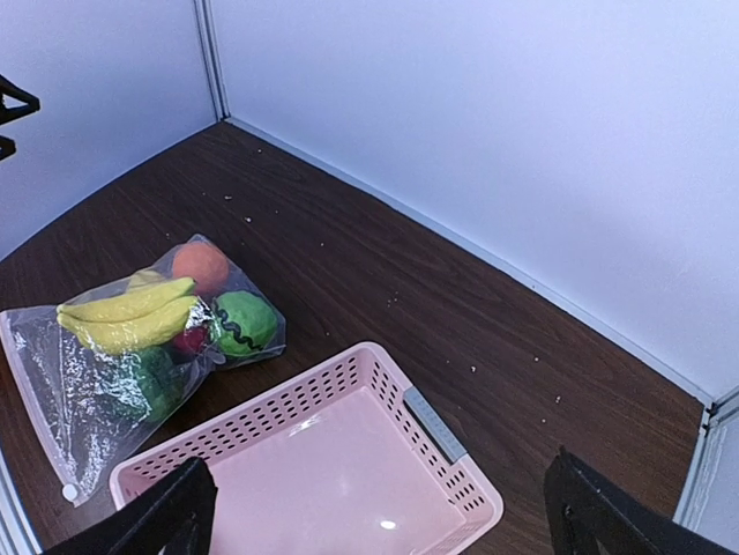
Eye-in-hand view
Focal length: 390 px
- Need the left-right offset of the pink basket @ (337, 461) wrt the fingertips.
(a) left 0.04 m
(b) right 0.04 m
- (a) left 0.04 m
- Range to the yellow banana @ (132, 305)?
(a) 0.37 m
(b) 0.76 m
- (a) 0.37 m
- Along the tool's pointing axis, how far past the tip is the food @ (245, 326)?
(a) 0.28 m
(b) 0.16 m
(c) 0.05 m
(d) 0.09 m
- (a) 0.28 m
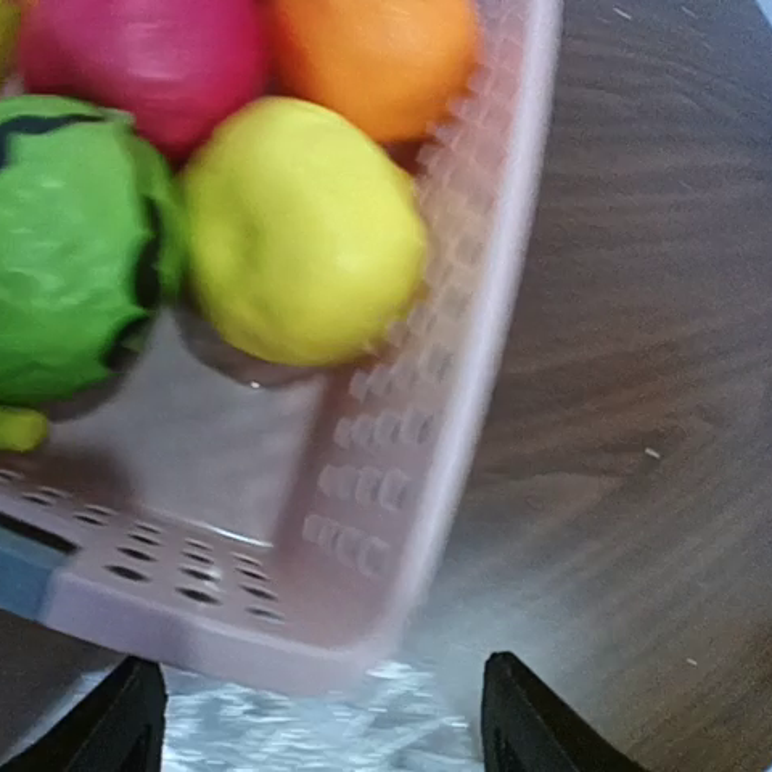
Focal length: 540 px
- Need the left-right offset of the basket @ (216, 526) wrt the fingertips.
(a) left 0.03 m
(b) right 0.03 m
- (a) left 0.03 m
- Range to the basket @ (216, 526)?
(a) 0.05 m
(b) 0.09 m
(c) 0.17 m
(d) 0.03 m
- (c) 0.17 m
